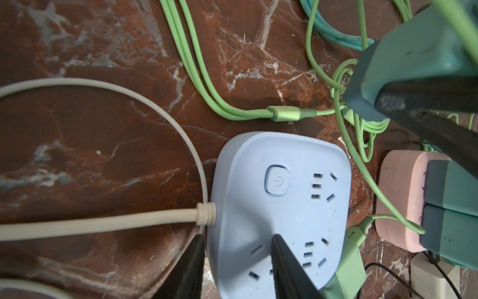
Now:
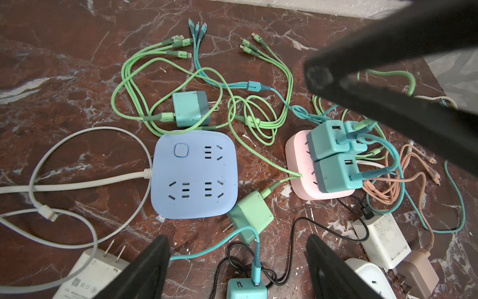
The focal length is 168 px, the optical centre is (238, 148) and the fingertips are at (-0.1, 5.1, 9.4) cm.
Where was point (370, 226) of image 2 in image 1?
[441, 279]
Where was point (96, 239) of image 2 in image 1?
out of view
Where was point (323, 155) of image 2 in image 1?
[456, 208]
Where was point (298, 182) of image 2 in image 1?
[396, 225]
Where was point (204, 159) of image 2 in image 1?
[310, 199]
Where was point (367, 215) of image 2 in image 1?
[433, 259]
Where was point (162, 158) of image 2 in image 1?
[244, 196]
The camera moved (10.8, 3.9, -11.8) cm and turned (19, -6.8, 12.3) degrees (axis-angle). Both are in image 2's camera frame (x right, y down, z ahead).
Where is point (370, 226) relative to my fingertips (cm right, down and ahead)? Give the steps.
Match in image 1: (441, 279)
Lens distortion: small
With the camera's turn undone = (441, 279) rotated by (-19, 6.8, -12.3) degrees = (663, 366)
Shift in x = 663 - 370 = 293 px
Pixels from centre = 663 - 238 = 425 px
Depth = (focal length * move right - pixels from centre * move ahead) / shift = (168 * 10.8 - 425 * (-11.8)) / 293 = (1814.4 - (-5015)) / 293 = 6829.4 / 293 = 23.3 cm
Right of the camera: about 18.4 cm
Down from the camera: about 10.1 cm
From the fingertips = (right, down, depth) - fingertips = (18.4, 10.1, 23.3) - (-0.1, 5.1, 9.4) = (18.5, 5.0, 13.9) cm
Is that point where the fingertips would close? no
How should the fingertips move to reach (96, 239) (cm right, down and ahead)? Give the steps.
Match in image 1: out of view, so can't triangulate
Estimated depth: about 16.6 cm
Right of the camera: about -14.0 cm
Down from the camera: about 8.4 cm
From the fingertips = (right, down, depth) - fingertips = (-14.0, 8.4, 16.6) - (-0.1, 5.1, 9.4) = (-13.9, 3.3, 7.2) cm
Is that point where the fingertips would close? no
